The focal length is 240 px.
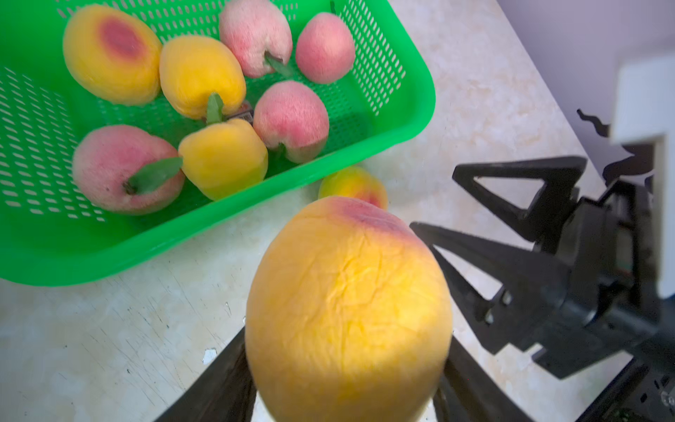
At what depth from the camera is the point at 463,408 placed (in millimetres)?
57

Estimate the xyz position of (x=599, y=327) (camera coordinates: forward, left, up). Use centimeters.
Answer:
(9.6, -10.6, -4.8)

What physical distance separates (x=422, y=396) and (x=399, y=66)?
0.290 m

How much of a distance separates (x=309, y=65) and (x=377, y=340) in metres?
0.295

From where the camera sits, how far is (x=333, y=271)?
66 millimetres

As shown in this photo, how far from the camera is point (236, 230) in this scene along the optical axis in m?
0.258

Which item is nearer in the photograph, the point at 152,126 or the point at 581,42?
the point at 152,126

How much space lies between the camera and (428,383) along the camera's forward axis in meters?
0.065

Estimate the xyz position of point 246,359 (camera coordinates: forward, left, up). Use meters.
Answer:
(0.083, 0.033, -0.051)

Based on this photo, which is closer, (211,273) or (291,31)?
(211,273)

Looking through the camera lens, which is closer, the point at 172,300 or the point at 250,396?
the point at 250,396

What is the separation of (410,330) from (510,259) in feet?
0.273

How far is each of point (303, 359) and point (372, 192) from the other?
0.182m

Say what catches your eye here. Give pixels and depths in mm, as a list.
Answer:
- green basket [419,109]: 249 mm

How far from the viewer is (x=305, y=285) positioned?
0.066m

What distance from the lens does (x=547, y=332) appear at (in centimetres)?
10.7

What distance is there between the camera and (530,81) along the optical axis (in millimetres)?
450

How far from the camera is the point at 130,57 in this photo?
0.686 ft
